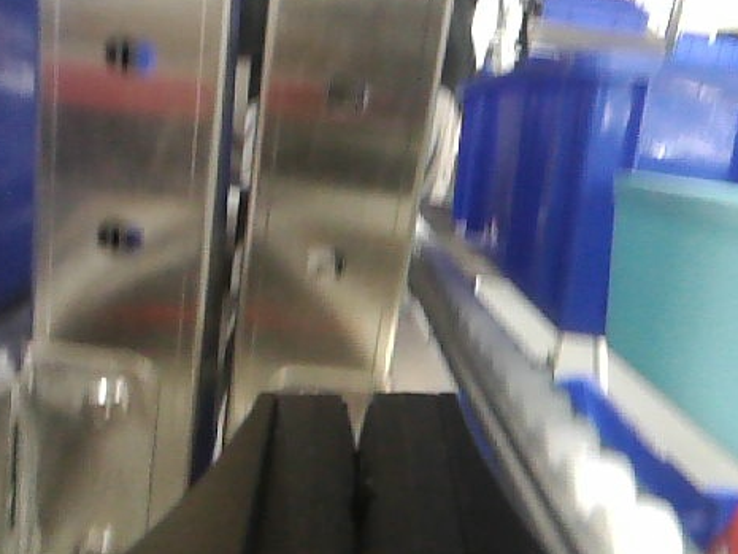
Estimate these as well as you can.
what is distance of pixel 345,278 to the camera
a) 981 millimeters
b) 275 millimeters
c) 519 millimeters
b)
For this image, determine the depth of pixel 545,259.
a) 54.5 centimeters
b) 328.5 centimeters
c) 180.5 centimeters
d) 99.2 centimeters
a)
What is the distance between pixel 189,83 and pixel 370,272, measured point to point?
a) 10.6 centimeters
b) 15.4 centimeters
a)
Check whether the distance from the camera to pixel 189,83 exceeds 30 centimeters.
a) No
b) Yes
a)
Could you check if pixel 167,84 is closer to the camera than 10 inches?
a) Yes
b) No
a)
